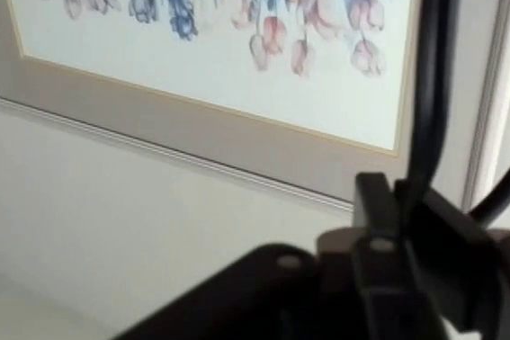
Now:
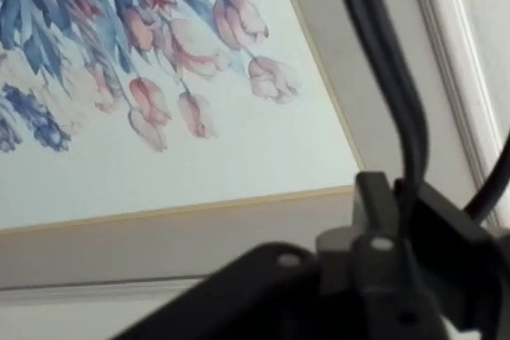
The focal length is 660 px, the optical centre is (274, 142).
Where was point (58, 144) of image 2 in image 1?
[185, 33]
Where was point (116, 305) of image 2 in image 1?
[158, 164]
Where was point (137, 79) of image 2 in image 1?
[273, 17]
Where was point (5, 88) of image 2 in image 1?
out of view
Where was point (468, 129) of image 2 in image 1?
[478, 142]
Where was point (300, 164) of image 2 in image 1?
[355, 120]
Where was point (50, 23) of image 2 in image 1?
out of view
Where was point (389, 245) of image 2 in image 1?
on the gripper
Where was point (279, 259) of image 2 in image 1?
on the gripper
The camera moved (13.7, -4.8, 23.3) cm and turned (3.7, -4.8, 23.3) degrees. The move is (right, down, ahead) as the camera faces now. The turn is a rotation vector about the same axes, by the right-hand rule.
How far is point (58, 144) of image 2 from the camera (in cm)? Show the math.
Match in image 1: (185, 33)
Lens distortion: small
Corrected for the turn = (185, 33) rotated by (-3.7, 4.8, -23.3) degrees = (213, 108)
Shift in x = 213 − 58 = 155 px
Pixels from centre = 213 − 274 = -61 px
Depth = (focal length × move right − pixels from centre × move ahead) ÷ shift = (660 × 13.7 − (-61) × 23.3) ÷ 155 = (9042 − (-1421.3)) ÷ 155 = 10463.3 ÷ 155 = 67.5 cm
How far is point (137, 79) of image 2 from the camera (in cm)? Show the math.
Match in image 1: (273, 17)
Lens distortion: small
Corrected for the turn = (273, 17) rotated by (-3.7, 4.8, -23.3) degrees = (286, 59)
Shift in x = 286 − 137 = 149 px
Pixels from centre = 286 − 274 = 12 px
Depth = (focal length × move right − pixels from centre × move ahead) ÷ shift = (660 × 13.7 − 12 × 23.3) ÷ 149 = (9042 − 279.6) ÷ 149 = 8762.4 ÷ 149 = 58.8 cm
